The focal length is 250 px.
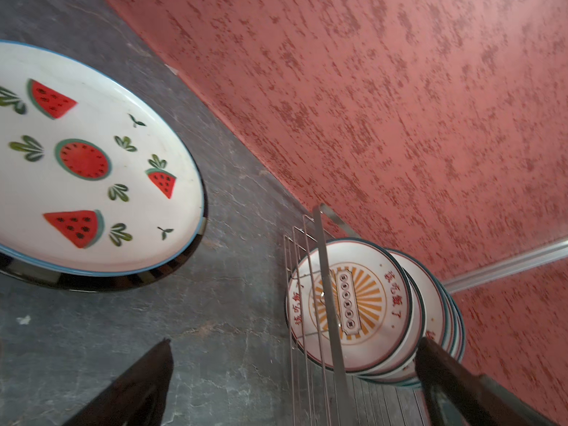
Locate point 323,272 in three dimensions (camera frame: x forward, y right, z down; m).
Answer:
(0.319, 0.053, 0.073)

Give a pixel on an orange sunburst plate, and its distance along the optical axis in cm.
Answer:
[352,305], 34.9 cm

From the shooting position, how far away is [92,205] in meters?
0.21

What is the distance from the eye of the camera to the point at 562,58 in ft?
1.29

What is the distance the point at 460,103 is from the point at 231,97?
0.44 m

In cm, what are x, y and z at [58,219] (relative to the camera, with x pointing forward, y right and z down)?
(19.0, -16.7, 0.5)

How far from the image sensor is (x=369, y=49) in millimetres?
412

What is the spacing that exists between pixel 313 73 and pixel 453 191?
433 millimetres

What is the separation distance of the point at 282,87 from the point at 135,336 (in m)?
0.42

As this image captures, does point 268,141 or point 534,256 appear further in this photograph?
point 534,256

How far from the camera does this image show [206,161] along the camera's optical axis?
0.40 metres

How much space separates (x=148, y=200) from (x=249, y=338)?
195 mm

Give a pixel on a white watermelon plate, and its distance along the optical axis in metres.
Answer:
(72, 157), 0.218 metres

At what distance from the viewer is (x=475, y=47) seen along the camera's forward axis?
39.5 cm

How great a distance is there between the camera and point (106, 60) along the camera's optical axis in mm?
335

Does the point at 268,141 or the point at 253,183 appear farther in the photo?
the point at 268,141

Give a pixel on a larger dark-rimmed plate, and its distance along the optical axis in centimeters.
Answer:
(117, 280), 20.5 centimeters

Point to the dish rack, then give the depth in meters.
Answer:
(329,298), 0.298 meters

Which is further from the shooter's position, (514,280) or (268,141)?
(514,280)

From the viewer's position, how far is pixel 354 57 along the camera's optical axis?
0.42 metres

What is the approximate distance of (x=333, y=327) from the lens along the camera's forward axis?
27.7 centimetres
